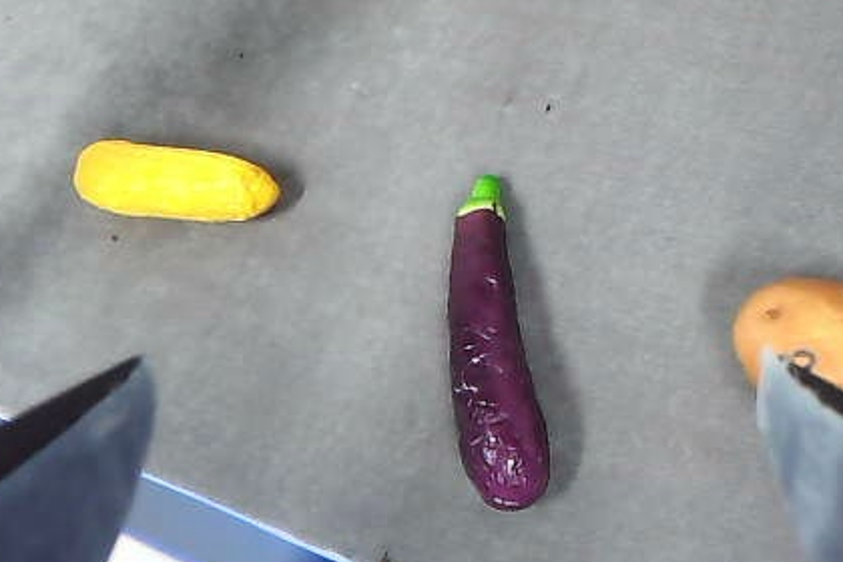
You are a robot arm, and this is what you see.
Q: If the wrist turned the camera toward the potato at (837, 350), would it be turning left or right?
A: right
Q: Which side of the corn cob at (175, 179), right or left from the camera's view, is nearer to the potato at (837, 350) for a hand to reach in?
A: right
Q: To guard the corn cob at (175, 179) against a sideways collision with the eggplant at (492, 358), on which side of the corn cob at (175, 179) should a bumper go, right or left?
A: right
